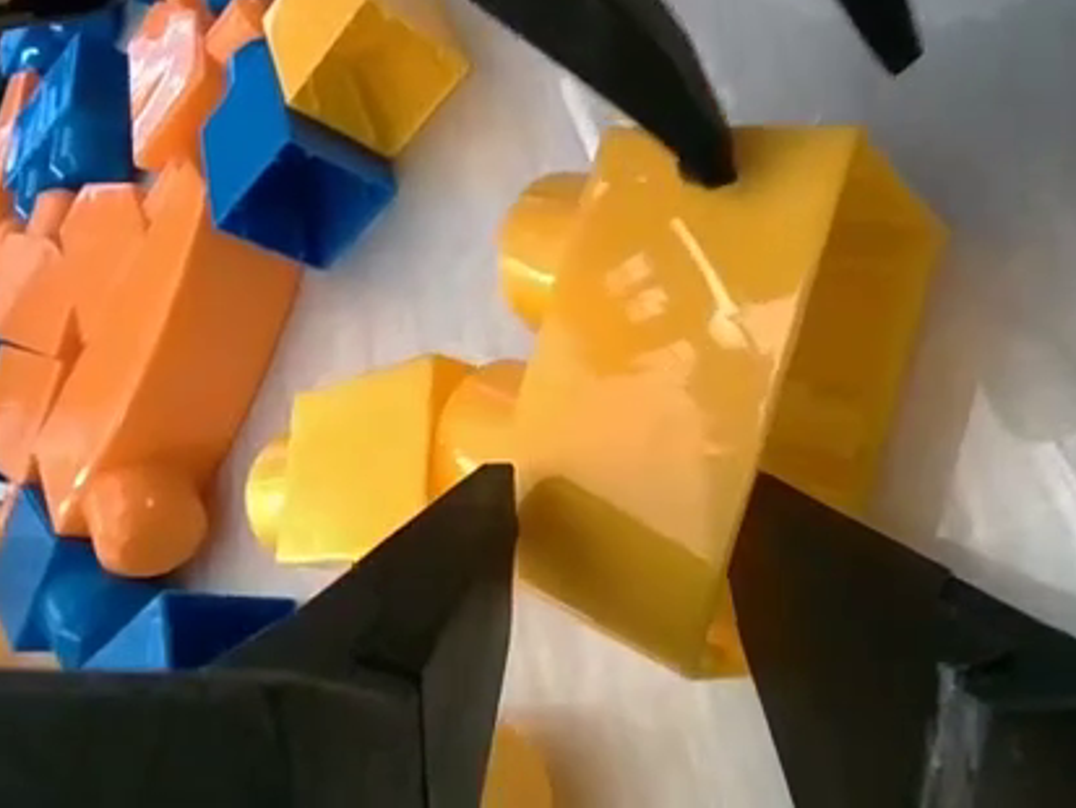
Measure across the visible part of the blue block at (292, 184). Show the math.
Actual size: about 4.7 cm
Edges: (216, 110), (353, 242)
Size in pixels = sqrt((353 - 216)^2 + (242 - 110)^2) = 190 px
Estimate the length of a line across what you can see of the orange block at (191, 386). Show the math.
Actual size: about 4.5 cm
Edges: (92, 339), (245, 412)
Size in pixels = sqrt((245 - 92)^2 + (412 - 339)^2) = 170 px
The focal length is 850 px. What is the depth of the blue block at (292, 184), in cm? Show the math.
Distance = focal length * actual size / size in pixels = 850 * 4.7 / 190 = 21.0 cm
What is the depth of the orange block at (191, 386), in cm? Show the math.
Distance = focal length * actual size / size in pixels = 850 * 4.5 / 170 = 22.5 cm
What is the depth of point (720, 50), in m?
0.15
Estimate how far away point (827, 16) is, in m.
0.13
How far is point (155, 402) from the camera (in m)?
0.21
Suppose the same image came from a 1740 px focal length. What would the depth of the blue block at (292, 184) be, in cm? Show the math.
Distance = focal length * actual size / size in pixels = 1740 * 4.7 / 190 = 43.0 cm
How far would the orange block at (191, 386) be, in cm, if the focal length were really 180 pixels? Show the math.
Distance = focal length * actual size / size in pixels = 180 * 4.5 / 170 = 4.8 cm
